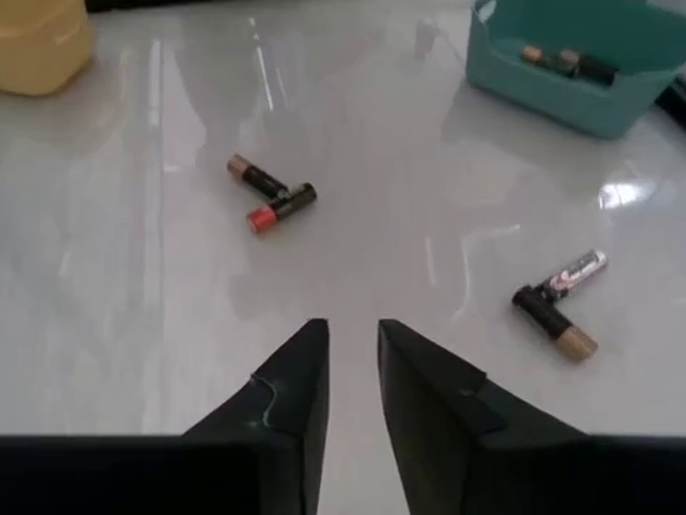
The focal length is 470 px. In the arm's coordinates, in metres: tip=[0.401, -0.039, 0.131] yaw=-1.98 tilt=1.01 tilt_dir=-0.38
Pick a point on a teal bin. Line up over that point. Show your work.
Teal bin: pixel (628, 33)
Spot straight below the gripper: (340, 476)
Error right in the image ≈ 0.244 m
Error up in the image ≈ 0.323 m
Image right, in the arm's axes = (cos(yaw), sin(yaw)) = (cos(-1.98), sin(-1.98)) = (-0.398, -0.917)
Image up, in the arm's axes = (-sin(yaw), cos(yaw)) = (0.917, -0.398)
Move = error right × image right + error up × image up = 0.244 × (-0.398, -0.917) + 0.323 × (0.917, -0.398) = (0.199, -0.352) m
Goal = tip + move = (0.401, -0.039) + (0.199, -0.352) = (0.600, -0.391) m
Distance to move = √(0.199² + (-0.352)²) = 0.404 m
Already lined up (within 0.02 m)? 0.404 ≥ 0.02, so no
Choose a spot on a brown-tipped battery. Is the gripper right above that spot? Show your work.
Brown-tipped battery: pixel (263, 219)
Spot straight below the gripper: (340, 476)
Error right in the image ≈ -0.045 m
Error up in the image ≈ 0.148 m
Image right, in the arm's axes = (cos(yaw), sin(yaw)) = (cos(-1.98), sin(-1.98)) = (-0.398, -0.917)
Image up, in the arm's axes = (-sin(yaw), cos(yaw)) = (0.917, -0.398)
Move = error right × image right + error up × image up = -0.045 × (-0.398, -0.917) + 0.148 × (0.917, -0.398) = (0.154, -0.018) m
Goal = tip + move = (0.401, -0.039) + (0.154, -0.018) = (0.555, -0.057) m
Distance to move = √(0.154² + (-0.018)²) = 0.155 m
Lined up (within 0.02 m)? 0.155 ≥ 0.02, so no
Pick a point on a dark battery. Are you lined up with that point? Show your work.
Dark battery: pixel (247, 172)
Spot straight below the gripper: (340, 476)
Error right in the image ≈ -0.058 m
Error up in the image ≈ 0.192 m
Image right, in the arm's axes = (cos(yaw), sin(yaw)) = (cos(-1.98), sin(-1.98)) = (-0.398, -0.917)
Image up, in the arm's axes = (-sin(yaw), cos(yaw)) = (0.917, -0.398)
Move = error right × image right + error up × image up = -0.058 × (-0.398, -0.917) + 0.192 × (0.917, -0.398) = (0.199, -0.023) m
Goal = tip + move = (0.401, -0.039) + (0.199, -0.023) = (0.600, -0.062) m
Distance to move = √(0.199² + (-0.023)²) = 0.200 m
Lined up (within 0.02 m)? 0.200 ≥ 0.02, so no
